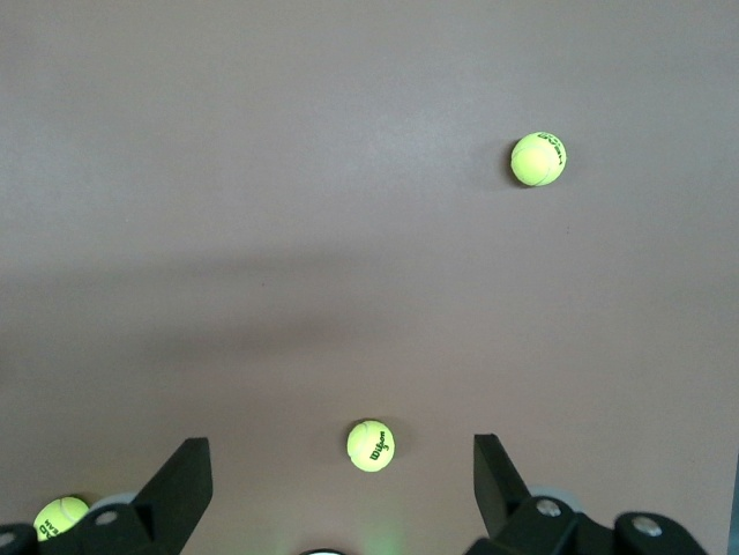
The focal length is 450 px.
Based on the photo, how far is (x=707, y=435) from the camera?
2.295 ft

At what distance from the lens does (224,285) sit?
0.62 meters

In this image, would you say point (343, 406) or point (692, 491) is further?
point (692, 491)

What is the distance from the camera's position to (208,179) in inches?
23.25

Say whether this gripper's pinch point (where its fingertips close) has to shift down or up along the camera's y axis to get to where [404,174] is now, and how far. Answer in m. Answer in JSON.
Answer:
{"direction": "up", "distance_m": 0.201}

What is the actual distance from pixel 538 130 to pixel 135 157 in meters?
0.54

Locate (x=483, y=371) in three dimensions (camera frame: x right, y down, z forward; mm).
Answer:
(164, 137, 662)

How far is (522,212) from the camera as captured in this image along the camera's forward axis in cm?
61.7

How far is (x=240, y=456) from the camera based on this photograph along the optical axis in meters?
0.67

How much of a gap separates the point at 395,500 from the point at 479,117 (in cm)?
58.1

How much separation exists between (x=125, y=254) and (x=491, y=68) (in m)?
0.55

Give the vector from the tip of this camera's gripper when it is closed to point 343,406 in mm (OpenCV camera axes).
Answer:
(-32, 129, 500)

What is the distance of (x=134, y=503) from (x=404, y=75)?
1.876 feet

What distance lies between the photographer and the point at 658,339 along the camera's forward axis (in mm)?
664

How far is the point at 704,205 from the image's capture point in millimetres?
625

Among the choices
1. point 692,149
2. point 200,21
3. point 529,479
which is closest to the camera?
point 200,21

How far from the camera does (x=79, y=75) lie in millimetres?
558

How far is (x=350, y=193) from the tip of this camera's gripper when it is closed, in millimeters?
473

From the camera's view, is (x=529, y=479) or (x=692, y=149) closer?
(x=692, y=149)

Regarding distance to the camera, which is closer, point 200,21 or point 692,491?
point 200,21

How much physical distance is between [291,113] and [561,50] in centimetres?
36.1

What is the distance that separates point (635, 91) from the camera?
59.1 cm

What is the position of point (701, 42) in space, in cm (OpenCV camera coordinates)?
(43.1, -31.1, 58.1)

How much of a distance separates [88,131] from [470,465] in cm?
71.8

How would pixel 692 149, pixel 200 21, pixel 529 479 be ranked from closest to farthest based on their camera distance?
1. pixel 200 21
2. pixel 692 149
3. pixel 529 479

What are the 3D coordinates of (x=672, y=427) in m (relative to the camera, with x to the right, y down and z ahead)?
(0.471, 0.232, 0.694)

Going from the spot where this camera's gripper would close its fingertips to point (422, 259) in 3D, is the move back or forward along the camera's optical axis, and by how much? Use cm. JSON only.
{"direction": "forward", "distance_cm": 46.1}
